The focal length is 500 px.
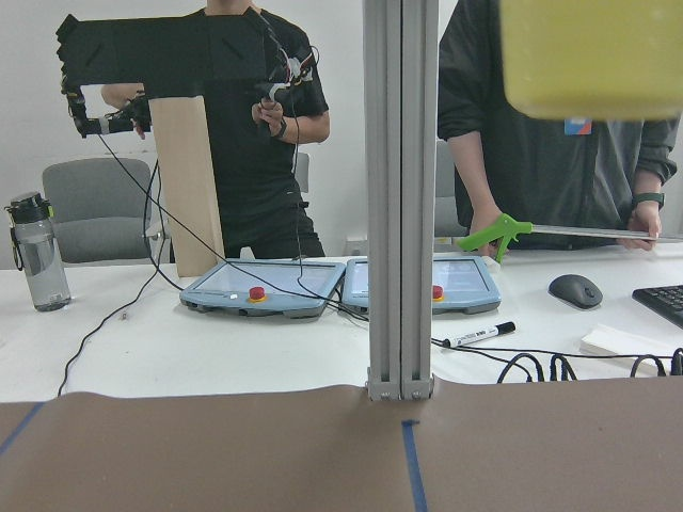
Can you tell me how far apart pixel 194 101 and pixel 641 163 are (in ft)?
3.480

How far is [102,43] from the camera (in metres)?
0.980

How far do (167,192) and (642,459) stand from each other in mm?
974

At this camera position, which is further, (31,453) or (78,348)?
(78,348)

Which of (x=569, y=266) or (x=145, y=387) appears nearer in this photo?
(x=145, y=387)

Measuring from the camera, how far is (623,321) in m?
0.881

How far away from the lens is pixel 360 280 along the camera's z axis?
3.340 ft

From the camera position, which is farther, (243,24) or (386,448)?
(243,24)

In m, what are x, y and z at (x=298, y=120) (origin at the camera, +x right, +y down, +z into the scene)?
(-0.120, -0.381, 1.361)

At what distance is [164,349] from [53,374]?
17.0cm

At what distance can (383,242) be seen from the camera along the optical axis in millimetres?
470

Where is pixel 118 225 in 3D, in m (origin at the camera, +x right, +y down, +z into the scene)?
(-0.935, -0.140, 2.082)

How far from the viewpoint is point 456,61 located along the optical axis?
3.758 feet

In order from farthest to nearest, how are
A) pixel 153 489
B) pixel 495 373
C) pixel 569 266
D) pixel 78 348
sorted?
pixel 569 266 > pixel 78 348 > pixel 495 373 > pixel 153 489

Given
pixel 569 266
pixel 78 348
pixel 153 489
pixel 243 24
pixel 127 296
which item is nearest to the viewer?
pixel 153 489

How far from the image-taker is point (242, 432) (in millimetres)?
494

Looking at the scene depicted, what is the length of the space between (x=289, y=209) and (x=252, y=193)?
117mm

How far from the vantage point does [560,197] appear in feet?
3.863

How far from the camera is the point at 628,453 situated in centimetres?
44.4

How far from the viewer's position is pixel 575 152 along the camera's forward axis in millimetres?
1146

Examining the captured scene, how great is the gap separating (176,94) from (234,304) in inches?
17.86

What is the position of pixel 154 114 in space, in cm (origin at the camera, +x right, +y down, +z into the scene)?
(-39.0, -30.0, 103.1)

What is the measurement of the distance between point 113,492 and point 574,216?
1115 millimetres
